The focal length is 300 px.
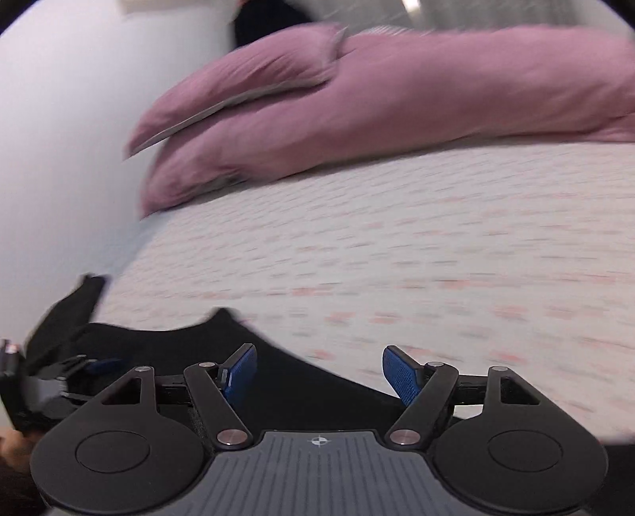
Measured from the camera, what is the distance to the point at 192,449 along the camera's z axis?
0.05 metres

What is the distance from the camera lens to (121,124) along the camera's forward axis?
111.6 cm

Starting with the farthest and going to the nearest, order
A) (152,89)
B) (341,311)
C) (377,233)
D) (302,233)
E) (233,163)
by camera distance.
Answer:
1. (152,89)
2. (233,163)
3. (302,233)
4. (377,233)
5. (341,311)

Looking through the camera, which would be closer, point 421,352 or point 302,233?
point 421,352

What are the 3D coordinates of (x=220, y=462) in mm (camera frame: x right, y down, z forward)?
(-20, 36, 47)

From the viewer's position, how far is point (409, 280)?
0.27 metres

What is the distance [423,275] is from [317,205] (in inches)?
9.28

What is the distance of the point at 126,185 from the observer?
1.20 meters

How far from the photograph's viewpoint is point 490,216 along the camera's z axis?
28.7 cm

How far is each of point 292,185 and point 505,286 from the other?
1.407 feet

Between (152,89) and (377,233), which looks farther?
(152,89)

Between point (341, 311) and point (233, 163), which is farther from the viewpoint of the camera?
point (233, 163)

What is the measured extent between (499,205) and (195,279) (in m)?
0.43

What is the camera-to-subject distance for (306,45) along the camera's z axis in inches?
18.57

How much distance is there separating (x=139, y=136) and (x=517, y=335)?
928mm

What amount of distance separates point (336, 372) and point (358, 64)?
1.793 ft

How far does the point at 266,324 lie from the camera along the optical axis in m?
0.30

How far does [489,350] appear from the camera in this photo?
187 millimetres

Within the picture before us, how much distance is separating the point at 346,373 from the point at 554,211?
11.44 inches

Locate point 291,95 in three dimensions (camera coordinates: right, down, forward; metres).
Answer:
(-0.061, -0.371, 0.510)

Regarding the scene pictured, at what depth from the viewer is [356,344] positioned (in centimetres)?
23.9

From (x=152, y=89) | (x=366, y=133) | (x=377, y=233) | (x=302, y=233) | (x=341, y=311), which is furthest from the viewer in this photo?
(x=152, y=89)

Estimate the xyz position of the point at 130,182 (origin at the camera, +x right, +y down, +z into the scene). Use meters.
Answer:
(-0.983, -0.497, 1.221)
